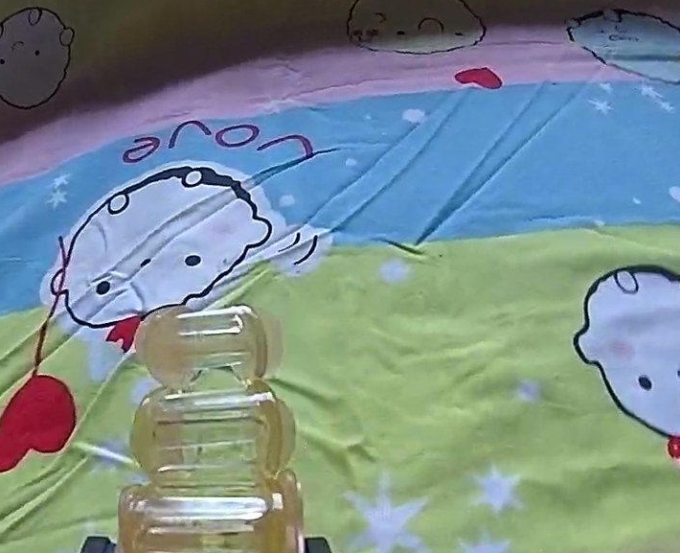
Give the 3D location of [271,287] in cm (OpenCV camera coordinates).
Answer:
(-2.5, 0.4, 21.8)

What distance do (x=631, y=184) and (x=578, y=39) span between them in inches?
6.03

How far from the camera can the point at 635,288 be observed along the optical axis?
19.7cm

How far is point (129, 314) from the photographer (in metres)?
0.217

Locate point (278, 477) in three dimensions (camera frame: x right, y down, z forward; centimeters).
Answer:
(-1.2, 4.0, 11.1)

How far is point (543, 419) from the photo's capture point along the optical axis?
0.167 m

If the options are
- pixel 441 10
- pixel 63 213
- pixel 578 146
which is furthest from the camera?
pixel 441 10

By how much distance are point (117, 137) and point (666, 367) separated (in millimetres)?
301

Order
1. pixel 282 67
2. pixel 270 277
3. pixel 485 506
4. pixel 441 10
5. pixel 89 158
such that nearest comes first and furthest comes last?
pixel 485 506, pixel 270 277, pixel 89 158, pixel 282 67, pixel 441 10

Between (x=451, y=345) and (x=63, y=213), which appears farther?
(x=63, y=213)

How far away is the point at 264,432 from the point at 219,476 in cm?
1.3

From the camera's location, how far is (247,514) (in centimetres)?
10.3

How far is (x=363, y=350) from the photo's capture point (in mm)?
193

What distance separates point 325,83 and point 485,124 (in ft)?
0.325

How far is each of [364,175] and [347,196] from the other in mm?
17

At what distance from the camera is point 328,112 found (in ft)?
0.999

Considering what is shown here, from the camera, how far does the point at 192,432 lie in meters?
0.113

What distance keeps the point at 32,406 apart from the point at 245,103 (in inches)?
8.13

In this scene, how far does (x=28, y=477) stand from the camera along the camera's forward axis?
0.176m

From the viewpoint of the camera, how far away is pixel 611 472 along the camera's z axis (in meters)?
0.152

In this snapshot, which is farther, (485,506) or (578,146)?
(578,146)

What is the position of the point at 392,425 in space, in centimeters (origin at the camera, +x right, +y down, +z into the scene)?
(1.6, 4.4, 17.2)

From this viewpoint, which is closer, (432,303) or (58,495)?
(58,495)
